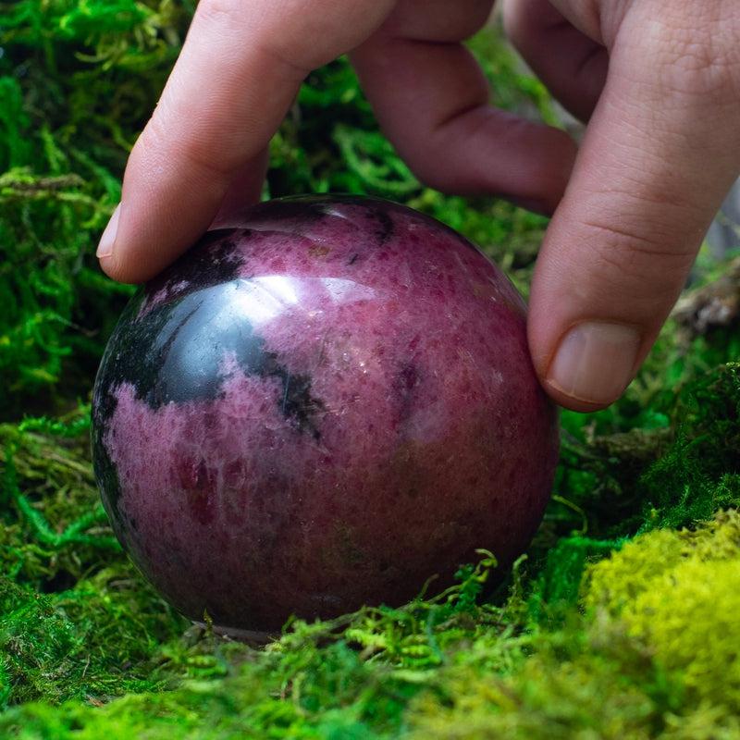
the rhodonite sphere at 322,414 grip opening:
3 in.
the rhodonite sphere at 322,414 distance from lens:
9 in.
